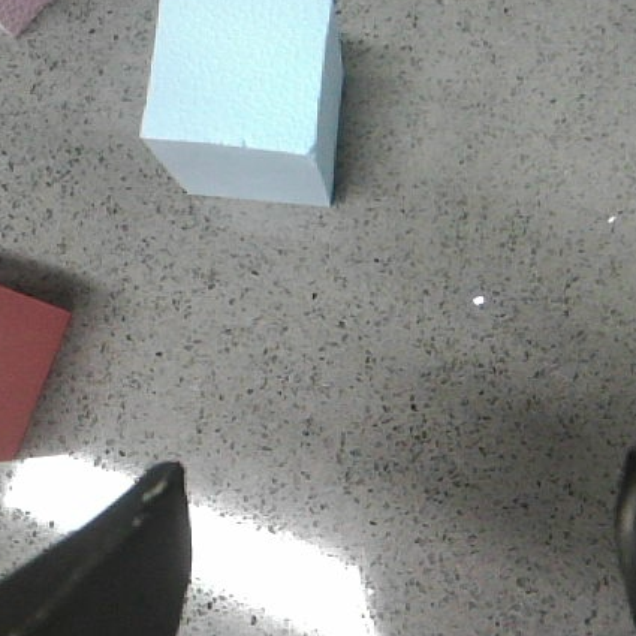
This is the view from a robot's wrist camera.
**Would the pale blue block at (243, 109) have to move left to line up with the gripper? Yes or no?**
no

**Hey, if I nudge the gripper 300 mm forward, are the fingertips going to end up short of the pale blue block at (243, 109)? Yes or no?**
no

